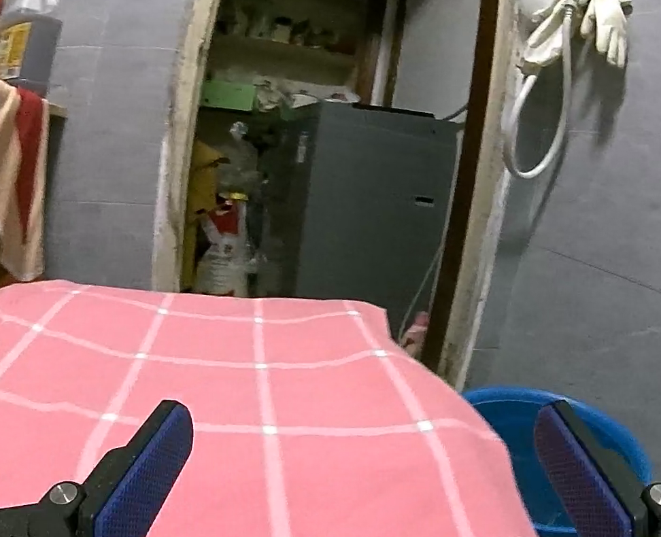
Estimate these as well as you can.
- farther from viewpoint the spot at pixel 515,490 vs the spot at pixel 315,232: spot at pixel 315,232
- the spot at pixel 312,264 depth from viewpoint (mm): 1233
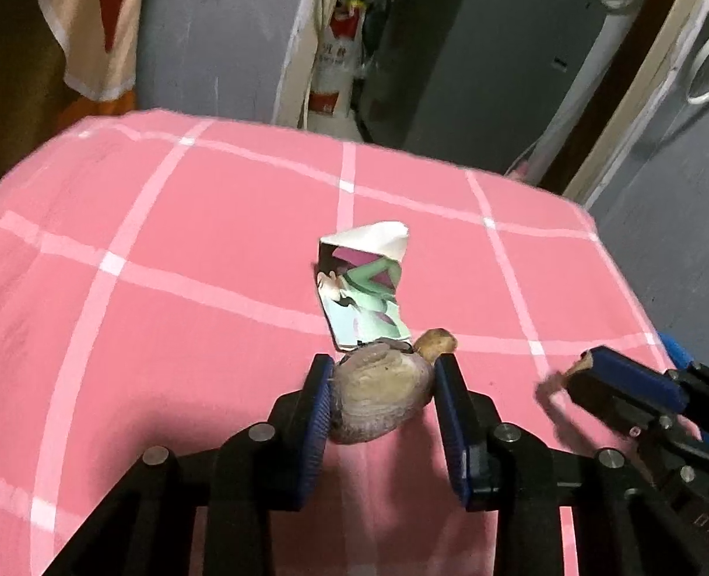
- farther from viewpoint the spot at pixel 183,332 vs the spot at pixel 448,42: spot at pixel 448,42
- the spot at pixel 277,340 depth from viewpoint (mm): 140
